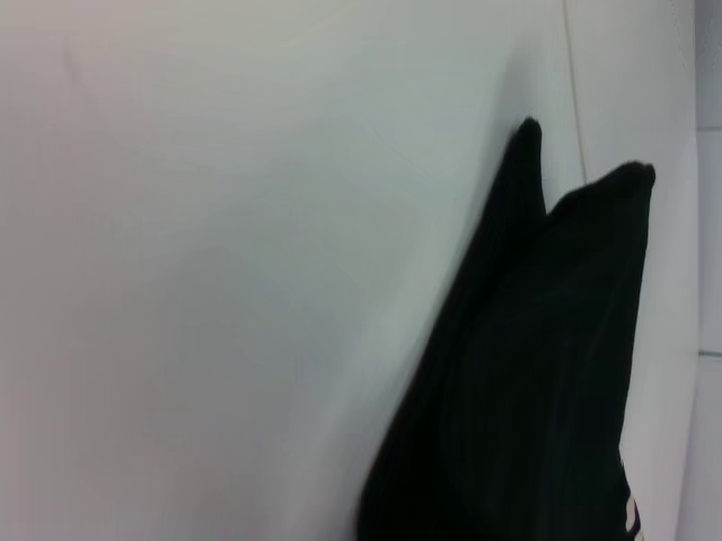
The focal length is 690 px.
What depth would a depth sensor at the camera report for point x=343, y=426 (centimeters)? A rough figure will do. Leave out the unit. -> 16
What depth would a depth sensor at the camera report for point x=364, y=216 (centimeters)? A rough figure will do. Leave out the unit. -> 17
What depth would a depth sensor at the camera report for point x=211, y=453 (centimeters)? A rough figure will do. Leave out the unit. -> 12
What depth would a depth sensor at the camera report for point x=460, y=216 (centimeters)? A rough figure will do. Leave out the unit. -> 22
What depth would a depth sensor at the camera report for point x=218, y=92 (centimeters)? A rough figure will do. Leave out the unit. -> 12
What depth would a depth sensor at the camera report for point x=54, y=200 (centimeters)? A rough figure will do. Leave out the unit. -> 9
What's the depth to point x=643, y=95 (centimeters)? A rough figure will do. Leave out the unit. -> 52
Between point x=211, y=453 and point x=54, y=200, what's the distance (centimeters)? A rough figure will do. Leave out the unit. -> 5
